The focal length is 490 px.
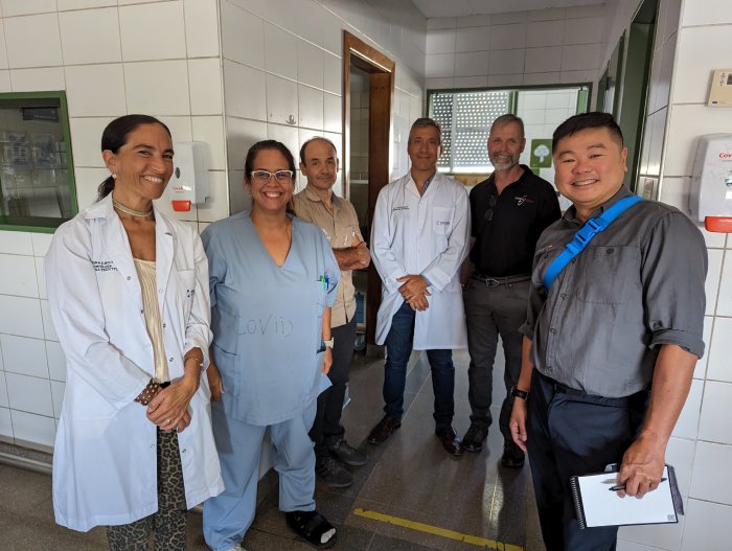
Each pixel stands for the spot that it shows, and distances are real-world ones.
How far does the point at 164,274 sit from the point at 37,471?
171cm

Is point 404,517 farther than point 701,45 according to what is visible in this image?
Yes

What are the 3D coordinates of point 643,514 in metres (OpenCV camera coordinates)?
(0.69, 0.59, 1.21)

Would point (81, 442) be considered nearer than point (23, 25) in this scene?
Yes

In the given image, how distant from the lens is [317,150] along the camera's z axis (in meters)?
2.16

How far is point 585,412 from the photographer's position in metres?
1.28

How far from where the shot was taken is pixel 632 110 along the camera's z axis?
8.23 ft

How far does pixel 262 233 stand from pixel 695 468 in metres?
1.66

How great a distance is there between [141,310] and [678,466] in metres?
1.77

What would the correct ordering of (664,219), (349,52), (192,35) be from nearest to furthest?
(664,219), (192,35), (349,52)

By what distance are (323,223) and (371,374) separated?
5.42ft

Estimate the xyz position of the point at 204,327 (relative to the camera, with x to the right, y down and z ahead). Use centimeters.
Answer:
(-50, 16, 150)

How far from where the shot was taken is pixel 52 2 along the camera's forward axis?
1968 millimetres

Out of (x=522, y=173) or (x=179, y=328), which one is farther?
(x=522, y=173)

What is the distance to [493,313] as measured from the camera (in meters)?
2.40

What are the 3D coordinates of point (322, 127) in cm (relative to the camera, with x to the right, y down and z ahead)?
(-23, -79, 262)

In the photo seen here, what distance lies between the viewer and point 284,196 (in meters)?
1.70

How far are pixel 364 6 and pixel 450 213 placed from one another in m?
1.54

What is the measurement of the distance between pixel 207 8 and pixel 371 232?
1.29 metres

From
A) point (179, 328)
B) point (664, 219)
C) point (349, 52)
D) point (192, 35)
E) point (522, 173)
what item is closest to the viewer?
point (664, 219)

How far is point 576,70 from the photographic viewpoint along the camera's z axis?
4.24 metres

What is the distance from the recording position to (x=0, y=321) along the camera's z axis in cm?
240

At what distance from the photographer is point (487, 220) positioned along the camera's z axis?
2381 millimetres
